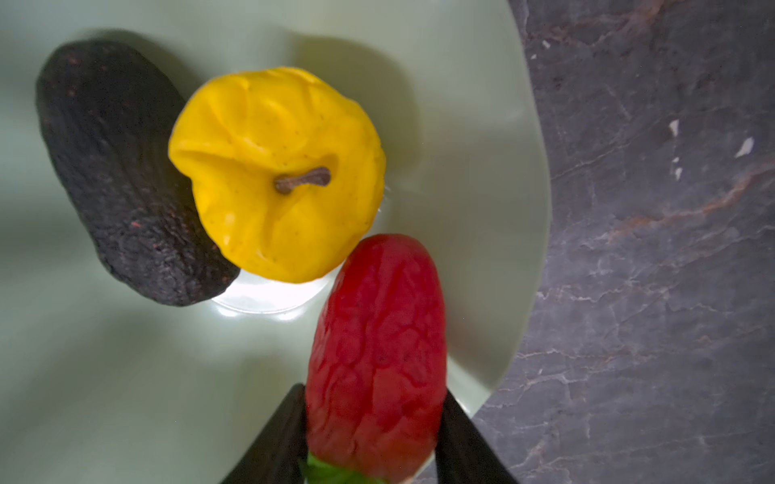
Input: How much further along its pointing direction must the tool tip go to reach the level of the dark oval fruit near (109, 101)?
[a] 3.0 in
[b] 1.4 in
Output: b
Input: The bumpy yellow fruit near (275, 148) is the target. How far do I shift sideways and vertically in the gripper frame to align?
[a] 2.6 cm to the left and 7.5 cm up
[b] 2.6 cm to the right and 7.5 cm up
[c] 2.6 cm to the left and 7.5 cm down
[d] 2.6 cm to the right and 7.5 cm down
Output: a
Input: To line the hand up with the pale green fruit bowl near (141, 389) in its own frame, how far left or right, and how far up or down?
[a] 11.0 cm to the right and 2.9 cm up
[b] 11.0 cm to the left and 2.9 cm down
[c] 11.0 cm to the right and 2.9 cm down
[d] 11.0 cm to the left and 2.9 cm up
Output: b
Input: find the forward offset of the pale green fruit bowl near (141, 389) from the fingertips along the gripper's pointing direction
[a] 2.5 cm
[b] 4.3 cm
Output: a
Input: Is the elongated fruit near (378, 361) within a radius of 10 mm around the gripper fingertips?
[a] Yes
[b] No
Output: b
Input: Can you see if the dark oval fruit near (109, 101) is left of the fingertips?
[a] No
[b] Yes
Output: b
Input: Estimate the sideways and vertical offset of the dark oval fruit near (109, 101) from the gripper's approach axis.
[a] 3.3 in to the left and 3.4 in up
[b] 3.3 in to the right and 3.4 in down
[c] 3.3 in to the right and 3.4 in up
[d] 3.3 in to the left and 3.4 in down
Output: a
